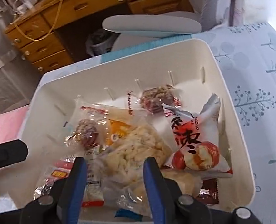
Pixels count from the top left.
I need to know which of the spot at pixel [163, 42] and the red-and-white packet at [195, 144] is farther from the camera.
The spot at pixel [163, 42].
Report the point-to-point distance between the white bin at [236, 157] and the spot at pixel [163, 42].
33.1 centimetres.
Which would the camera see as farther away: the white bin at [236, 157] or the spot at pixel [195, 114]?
The spot at pixel [195, 114].
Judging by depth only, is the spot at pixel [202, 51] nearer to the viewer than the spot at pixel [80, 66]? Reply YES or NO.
YES.
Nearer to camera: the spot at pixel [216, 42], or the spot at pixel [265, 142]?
The spot at pixel [265, 142].
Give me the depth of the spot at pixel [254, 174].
23.1 centimetres.
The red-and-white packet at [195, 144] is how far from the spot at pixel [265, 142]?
12.7 centimetres.
